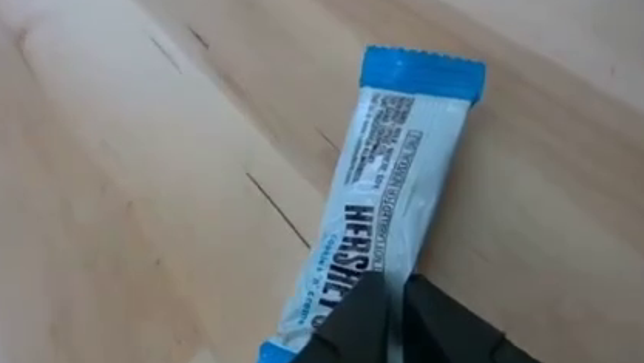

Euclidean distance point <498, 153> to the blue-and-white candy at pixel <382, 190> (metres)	0.034
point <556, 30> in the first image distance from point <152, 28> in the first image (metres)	0.126
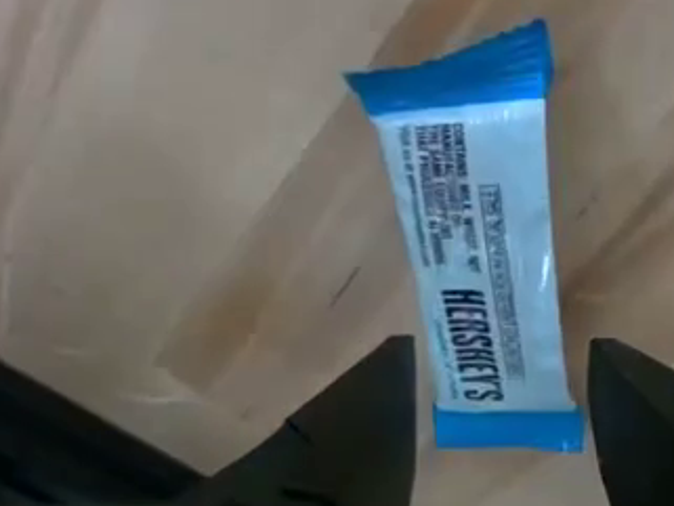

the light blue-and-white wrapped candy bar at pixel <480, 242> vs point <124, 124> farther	point <124, 124>
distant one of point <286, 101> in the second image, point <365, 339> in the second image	point <365, 339> in the second image
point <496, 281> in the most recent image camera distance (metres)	0.122
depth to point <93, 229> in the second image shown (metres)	0.160
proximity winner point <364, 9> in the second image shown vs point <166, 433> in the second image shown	point <364, 9> in the second image shown
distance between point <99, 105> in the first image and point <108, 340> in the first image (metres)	0.075
